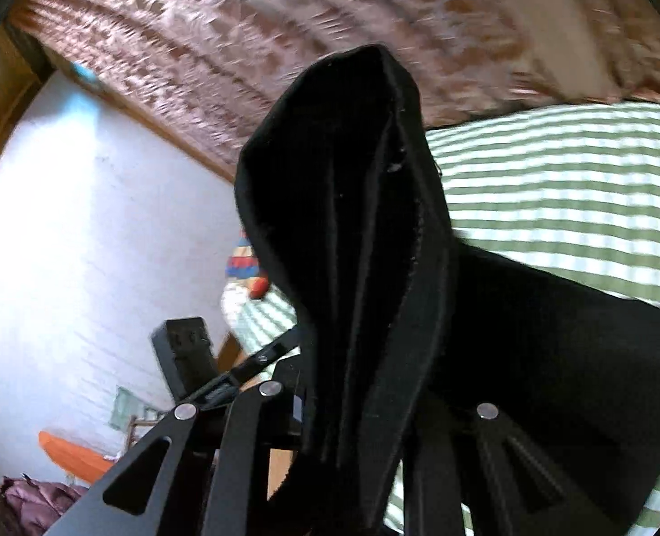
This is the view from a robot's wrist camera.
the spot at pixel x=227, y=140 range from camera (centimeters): 81
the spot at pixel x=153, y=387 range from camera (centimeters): 166
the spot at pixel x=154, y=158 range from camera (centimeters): 142
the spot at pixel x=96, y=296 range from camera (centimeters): 133
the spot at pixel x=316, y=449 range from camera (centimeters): 7
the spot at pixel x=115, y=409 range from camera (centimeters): 137
